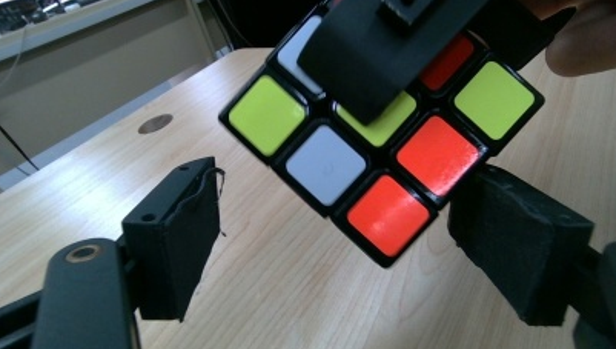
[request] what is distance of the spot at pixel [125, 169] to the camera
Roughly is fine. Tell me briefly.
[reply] Along the camera's viewing axis, the spot at pixel [125, 169] is 36cm out.
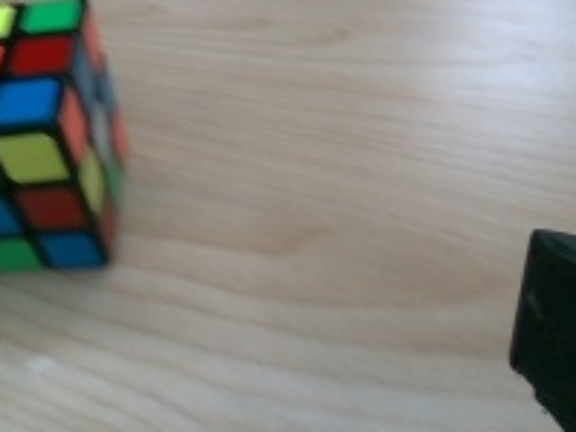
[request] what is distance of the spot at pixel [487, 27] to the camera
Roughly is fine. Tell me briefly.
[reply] Along the camera's viewing axis, the spot at pixel [487, 27] is 25cm out.
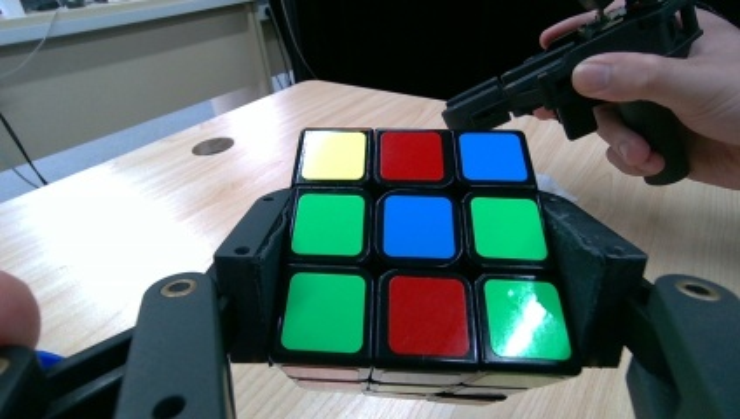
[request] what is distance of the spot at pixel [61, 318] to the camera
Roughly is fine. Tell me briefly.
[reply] Along the camera's viewing axis, the spot at pixel [61, 318] is 24cm out.
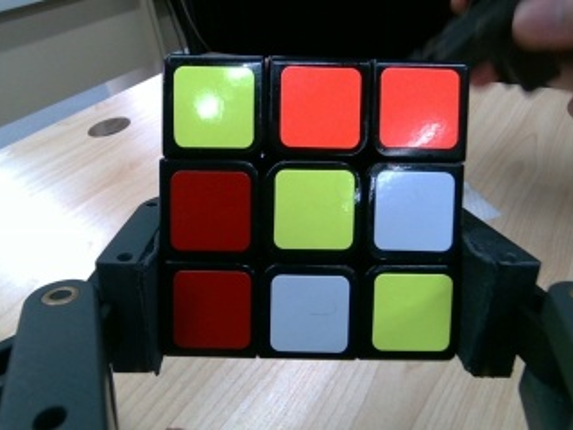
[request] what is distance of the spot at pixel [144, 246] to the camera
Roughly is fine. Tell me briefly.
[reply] Along the camera's viewing axis, the spot at pixel [144, 246] is 8cm out.
